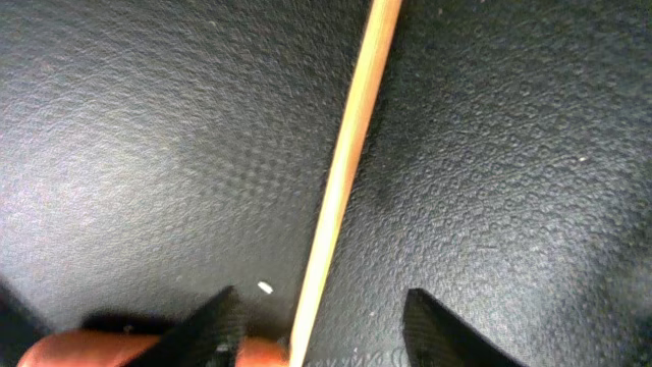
fingertip-to-carrot at <61, 353> lateral offset: Left: 12.4cm.
the carrot at <61, 353> depth estimate: 15.5cm.
fingertip advance needed to reach the chopstick at <347, 167>: 3.3cm.
the chopstick at <347, 167> left/right from fingers: Right: 0.9cm.
gripper-frame up/down to the carrot at <61, 353>: Down: 6.7cm.
Wrist image vertical direction from the gripper's centerline for the chopstick at <347, 167>: Up.
